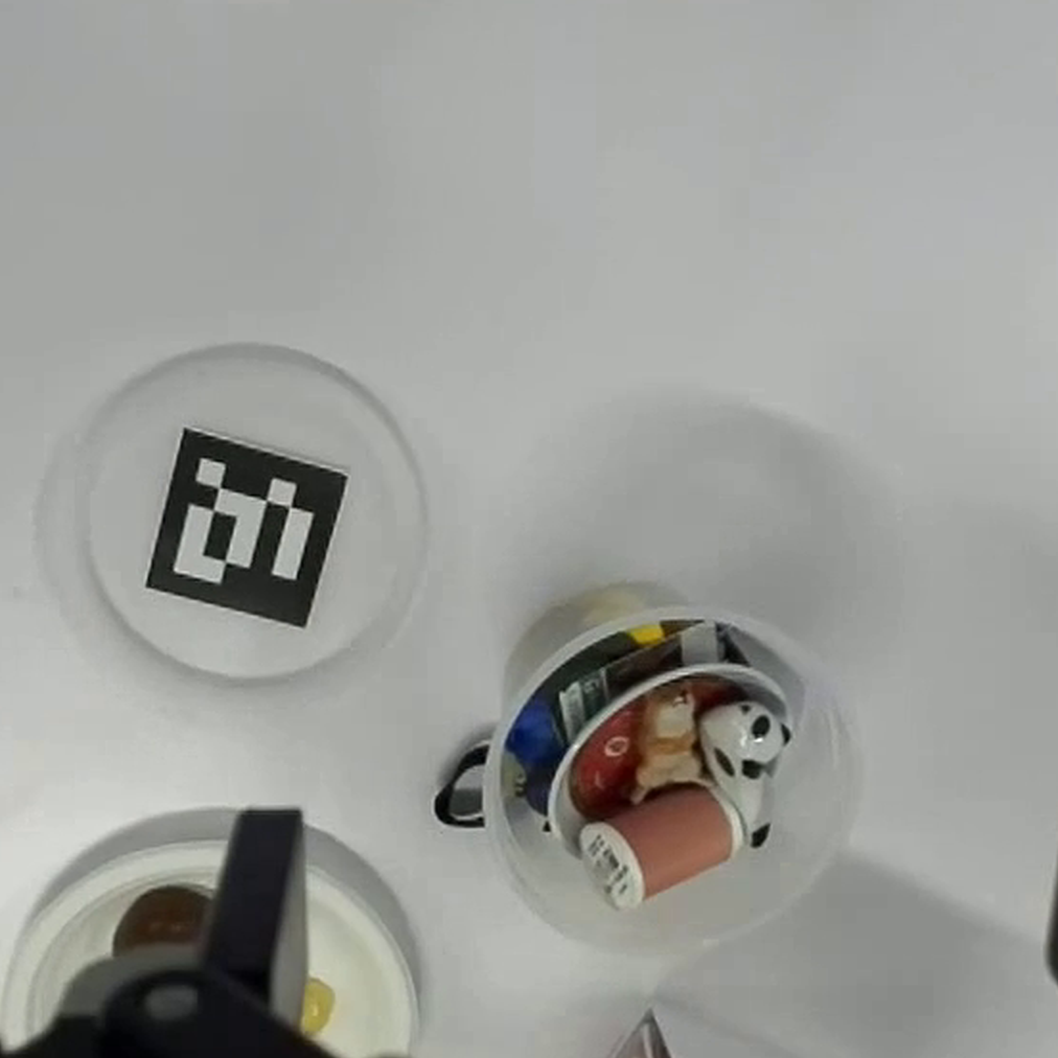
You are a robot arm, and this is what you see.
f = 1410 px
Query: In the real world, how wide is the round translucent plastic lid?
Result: 12.5 centimetres
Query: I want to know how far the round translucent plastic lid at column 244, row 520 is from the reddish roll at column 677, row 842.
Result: 17.6 centimetres
